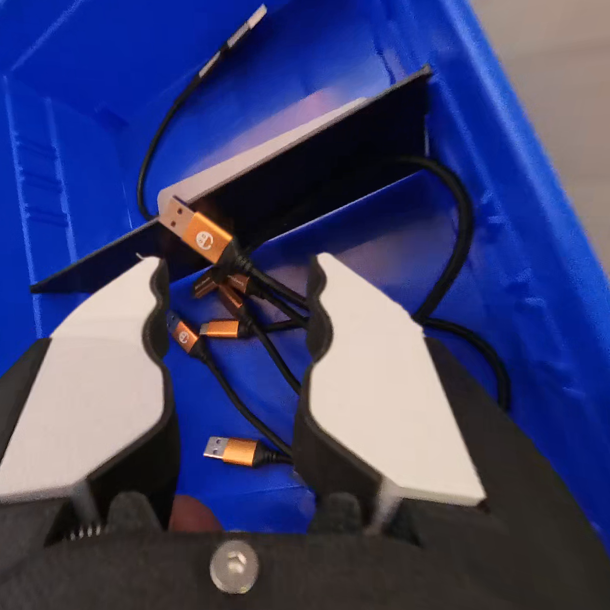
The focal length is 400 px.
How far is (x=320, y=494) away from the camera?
0.254 ft

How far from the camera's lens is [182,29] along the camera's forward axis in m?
0.219

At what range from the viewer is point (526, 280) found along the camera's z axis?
0.113m

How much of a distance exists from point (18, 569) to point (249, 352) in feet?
0.593

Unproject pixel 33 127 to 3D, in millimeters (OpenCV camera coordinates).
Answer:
(-167, -109, 212)

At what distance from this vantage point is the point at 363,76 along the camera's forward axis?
8.22 inches

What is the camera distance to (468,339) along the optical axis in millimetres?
183

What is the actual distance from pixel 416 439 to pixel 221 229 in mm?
102

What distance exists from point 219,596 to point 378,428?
3.8 centimetres

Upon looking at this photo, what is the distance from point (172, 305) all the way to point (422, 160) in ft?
0.558

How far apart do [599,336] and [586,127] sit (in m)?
0.132

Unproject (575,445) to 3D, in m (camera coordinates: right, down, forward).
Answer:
(0.073, 0.039, 0.129)

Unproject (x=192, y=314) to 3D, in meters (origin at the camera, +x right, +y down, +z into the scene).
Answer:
(-0.074, 0.005, 0.241)

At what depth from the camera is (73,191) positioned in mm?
225

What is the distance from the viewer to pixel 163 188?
253mm

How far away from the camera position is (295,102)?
222mm

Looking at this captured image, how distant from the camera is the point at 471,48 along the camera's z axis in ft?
0.315
